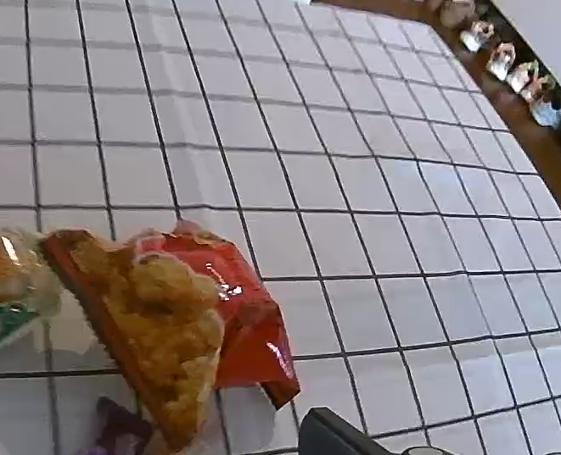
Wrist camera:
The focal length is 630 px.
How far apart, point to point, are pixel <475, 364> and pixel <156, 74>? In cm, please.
Approximately 26.5 centimeters
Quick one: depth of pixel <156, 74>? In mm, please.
Approximately 396 millimeters
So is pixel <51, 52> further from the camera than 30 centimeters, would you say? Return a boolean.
True
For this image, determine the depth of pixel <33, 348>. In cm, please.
Approximately 25.6 centimeters
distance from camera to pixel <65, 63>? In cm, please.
Approximately 37.2 centimeters
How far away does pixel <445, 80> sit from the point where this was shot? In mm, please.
Approximately 537 millimeters
